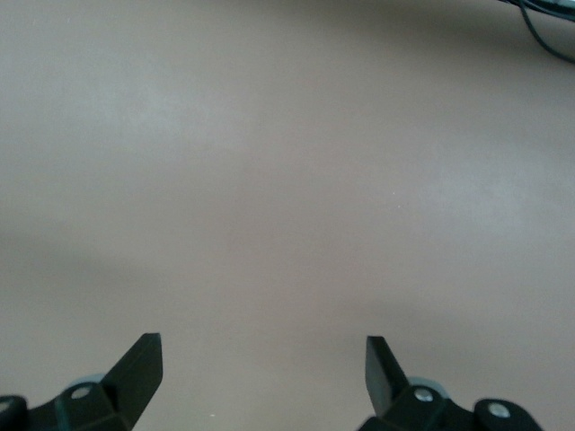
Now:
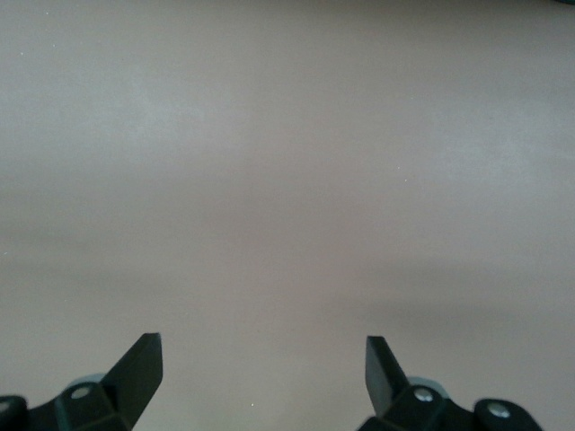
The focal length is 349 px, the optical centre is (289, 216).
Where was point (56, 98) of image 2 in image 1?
[61, 72]
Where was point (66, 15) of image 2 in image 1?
out of view
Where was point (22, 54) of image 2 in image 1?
[33, 23]
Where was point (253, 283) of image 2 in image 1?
[233, 288]
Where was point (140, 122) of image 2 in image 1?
[143, 109]
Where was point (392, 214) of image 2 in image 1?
[381, 237]
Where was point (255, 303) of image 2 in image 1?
[231, 310]
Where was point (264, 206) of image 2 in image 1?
[255, 211]
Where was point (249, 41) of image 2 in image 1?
[264, 48]
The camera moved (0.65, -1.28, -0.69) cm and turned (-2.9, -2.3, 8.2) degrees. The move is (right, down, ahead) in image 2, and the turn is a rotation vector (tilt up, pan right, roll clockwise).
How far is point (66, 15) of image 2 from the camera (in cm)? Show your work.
Match in image 1: out of view, so can't triangulate
Depth ≈ 54.8 cm
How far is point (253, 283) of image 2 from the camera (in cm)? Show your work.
Match in image 1: (233, 288)
Lens distortion: small
With the camera's turn undone = (233, 288) rotated by (2.9, 2.3, -8.2) degrees = (257, 276)
Parallax in y = 276 - 283 = -7 px, too small to triangulate
Depth ≈ 59.9 cm
